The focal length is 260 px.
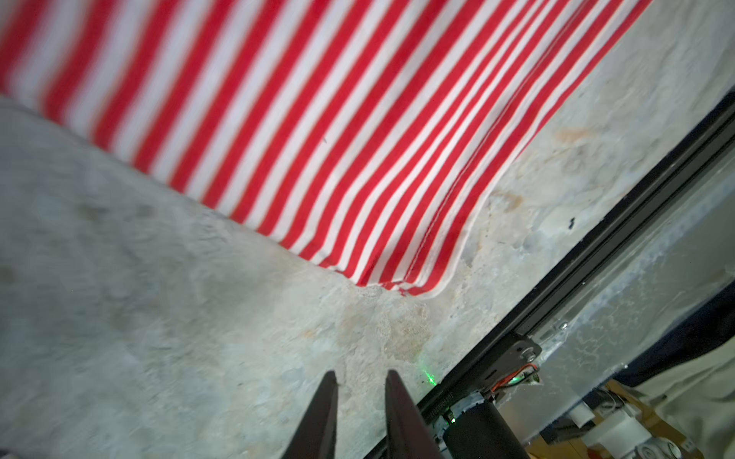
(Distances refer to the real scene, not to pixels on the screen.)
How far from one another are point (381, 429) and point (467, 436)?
8.6 cm

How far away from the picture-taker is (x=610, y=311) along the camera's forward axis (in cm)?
30.4

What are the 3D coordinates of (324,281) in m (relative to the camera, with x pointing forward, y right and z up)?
(0.131, -0.020, -0.023)

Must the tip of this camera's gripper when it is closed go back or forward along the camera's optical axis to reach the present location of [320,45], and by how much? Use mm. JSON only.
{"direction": "back", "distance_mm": 20}

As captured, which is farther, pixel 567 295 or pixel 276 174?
pixel 567 295

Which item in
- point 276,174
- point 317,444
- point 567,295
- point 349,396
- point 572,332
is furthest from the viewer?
point 572,332

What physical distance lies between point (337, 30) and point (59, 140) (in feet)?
0.264

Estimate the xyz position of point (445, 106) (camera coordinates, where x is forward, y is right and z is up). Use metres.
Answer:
(0.099, 0.032, 0.046)

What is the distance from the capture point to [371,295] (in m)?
0.148

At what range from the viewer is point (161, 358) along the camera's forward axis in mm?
118

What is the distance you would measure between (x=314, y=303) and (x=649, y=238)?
295 mm

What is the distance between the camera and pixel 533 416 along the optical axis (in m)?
0.454

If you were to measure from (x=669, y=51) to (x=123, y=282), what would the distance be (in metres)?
0.262

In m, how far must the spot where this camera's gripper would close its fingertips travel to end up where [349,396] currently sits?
0.133

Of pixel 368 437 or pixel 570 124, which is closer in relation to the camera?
pixel 570 124

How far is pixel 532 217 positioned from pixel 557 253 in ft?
0.199

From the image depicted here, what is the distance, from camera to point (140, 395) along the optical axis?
0.413 ft

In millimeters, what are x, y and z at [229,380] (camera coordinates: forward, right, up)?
(145, -76, -78)

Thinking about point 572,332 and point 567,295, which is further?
point 572,332

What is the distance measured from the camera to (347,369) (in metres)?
0.183

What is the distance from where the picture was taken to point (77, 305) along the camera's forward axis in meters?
0.093

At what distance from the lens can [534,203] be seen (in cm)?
15.5

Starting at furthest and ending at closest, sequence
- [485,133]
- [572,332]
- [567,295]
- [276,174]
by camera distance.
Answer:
[572,332], [567,295], [485,133], [276,174]

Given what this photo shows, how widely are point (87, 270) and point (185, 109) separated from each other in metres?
0.065

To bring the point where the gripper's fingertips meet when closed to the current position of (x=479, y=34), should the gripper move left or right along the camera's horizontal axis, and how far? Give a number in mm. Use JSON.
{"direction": "right", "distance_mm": 40}

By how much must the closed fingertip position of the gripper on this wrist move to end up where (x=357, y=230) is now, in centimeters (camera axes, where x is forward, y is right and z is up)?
(2.0, -0.3, 5.2)

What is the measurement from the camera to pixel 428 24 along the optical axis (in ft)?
0.270
